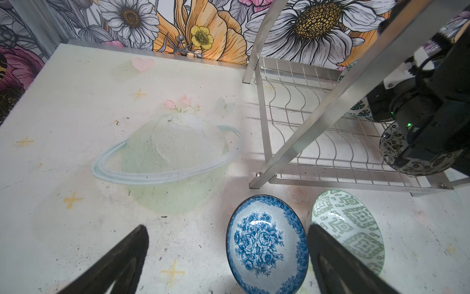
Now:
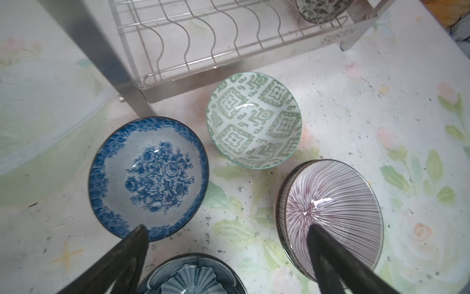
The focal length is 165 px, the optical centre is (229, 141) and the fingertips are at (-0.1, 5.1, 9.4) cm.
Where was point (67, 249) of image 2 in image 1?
[175, 266]
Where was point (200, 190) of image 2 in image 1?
[297, 275]
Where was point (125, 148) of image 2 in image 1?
[245, 209]
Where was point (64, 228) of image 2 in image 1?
[177, 246]
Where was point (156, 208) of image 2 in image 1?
[249, 267]
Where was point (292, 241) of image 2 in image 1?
out of view
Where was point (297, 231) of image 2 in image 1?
out of view
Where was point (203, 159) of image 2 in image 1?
[303, 247]
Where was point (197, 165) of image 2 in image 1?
[290, 248]
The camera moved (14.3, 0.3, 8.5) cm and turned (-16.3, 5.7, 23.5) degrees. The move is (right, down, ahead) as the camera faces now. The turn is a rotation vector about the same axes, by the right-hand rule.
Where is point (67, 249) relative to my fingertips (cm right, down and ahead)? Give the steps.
Same point in image 1: (175, 266)
Lens distortion: small
Without the rotation = (175, 266) rotated by (16.3, -5.7, -23.5) degrees = (206, 218)
Parallax in x = 206 − 67 = 139 px
Pixels from centre = 206 − 229 = -23 px
Depth = (focal length × move right − pixels from centre × move ahead) ÷ parallax = (165 × 14.3 − (-23) × 8.5) ÷ 139 = (2359.5 − (-195.5)) ÷ 139 = 2555 ÷ 139 = 18.4 cm
Right of the camera ≈ -18.0 cm
Down from the camera ≈ 11.2 cm
From the fingertips = (right, down, depth) − fingertips = (-18.0, 11.2, 18.4) − (-0.1, 5.1, 9.4) = (-17.9, 6.1, 9.0) cm
Between the fingers? no
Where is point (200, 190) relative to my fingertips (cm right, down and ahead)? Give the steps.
Same point in image 1: (297, 275)
Lens distortion: small
Without the rotation = (297, 275) rotated by (16.3, -5.7, -23.5) degrees = (302, 181)
Parallax in x = 302 − 200 = 102 px
Pixels from centre = 302 − 229 = 73 px
Depth = (focal length × move right − pixels from centre × move ahead) ÷ parallax = (165 × 14.3 − 73 × 8.5) ÷ 102 = (2359.5 − 620.5) ÷ 102 = 1739 ÷ 102 = 17.0 cm
Right of the camera ≈ -2.9 cm
Down from the camera ≈ 4.7 cm
From the fingertips = (right, down, depth) − fingertips = (-2.9, 4.7, 17.0) − (-0.1, 5.1, 9.4) = (-2.8, -0.4, 7.6) cm
Between the fingers? no
